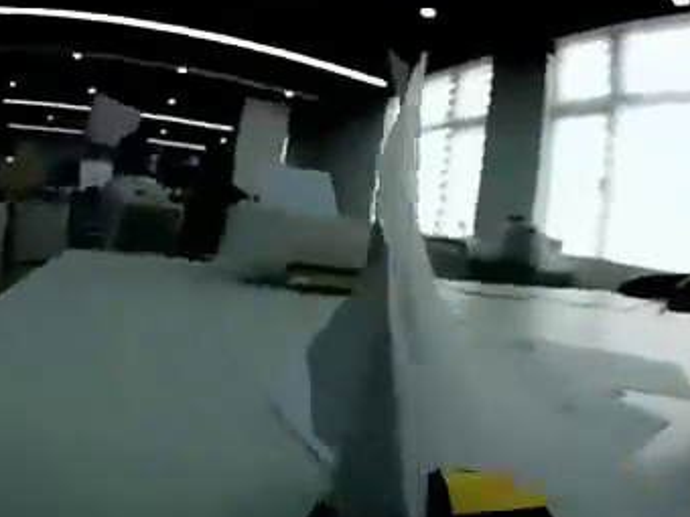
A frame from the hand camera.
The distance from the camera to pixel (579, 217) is 262.6 cm.
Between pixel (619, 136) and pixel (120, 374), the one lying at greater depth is pixel (619, 136).
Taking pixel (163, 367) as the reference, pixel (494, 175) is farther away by 303.9 cm.
